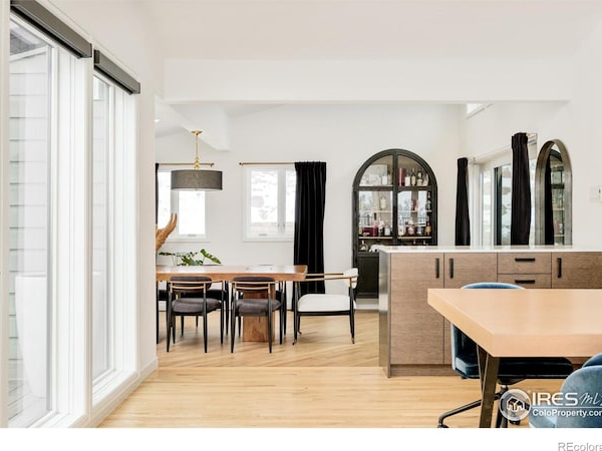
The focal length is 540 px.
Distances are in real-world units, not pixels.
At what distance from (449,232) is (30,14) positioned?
641 cm

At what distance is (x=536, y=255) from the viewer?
4.13 m

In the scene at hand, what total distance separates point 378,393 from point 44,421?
80.7 inches

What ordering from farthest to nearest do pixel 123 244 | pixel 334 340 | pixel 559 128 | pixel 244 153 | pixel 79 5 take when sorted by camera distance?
pixel 244 153
pixel 334 340
pixel 559 128
pixel 123 244
pixel 79 5

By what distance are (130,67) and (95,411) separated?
7.18ft

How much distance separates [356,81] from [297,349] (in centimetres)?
252

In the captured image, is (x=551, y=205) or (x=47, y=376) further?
(x=551, y=205)

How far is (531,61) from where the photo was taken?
4578mm

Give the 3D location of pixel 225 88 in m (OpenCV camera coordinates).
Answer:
(-0.65, -1.17, 4.61)

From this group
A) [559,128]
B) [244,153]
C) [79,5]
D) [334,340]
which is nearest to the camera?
[79,5]

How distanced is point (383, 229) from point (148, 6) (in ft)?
15.0

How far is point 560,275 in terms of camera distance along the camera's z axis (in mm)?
4121

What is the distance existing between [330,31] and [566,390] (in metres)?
3.40

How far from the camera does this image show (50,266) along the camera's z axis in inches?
110

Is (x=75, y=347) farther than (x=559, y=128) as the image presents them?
No

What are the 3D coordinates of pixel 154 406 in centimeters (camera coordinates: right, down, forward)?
(-92, 114, 340)

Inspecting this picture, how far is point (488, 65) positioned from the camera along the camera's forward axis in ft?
15.1

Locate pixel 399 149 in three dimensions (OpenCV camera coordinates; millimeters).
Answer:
(1363, -1044, 7465)

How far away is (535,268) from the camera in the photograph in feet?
13.5

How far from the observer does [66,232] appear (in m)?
2.86

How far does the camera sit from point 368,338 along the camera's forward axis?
18.7 ft

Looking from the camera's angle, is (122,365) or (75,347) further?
(122,365)

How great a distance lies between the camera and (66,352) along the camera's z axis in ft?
9.39
